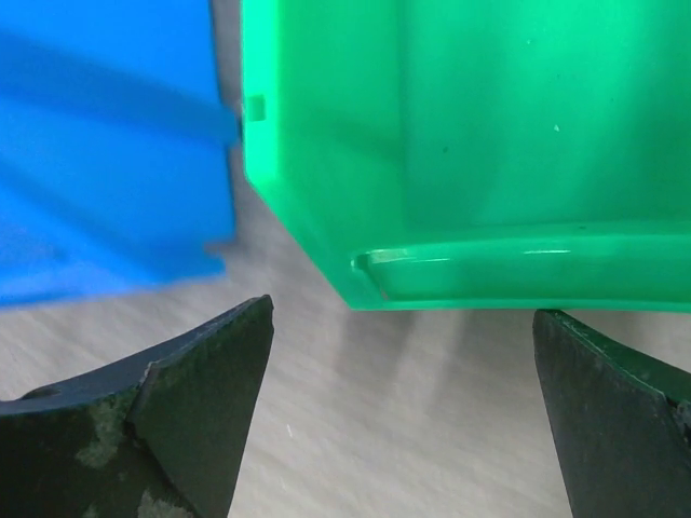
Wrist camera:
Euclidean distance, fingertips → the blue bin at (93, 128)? 4.5 in.
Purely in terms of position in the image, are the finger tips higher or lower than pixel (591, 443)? Higher.
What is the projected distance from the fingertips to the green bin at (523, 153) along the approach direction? 2.0 in.
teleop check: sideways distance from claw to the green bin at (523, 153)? 1.7 in to the right.
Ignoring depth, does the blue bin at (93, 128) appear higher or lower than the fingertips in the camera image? Higher.
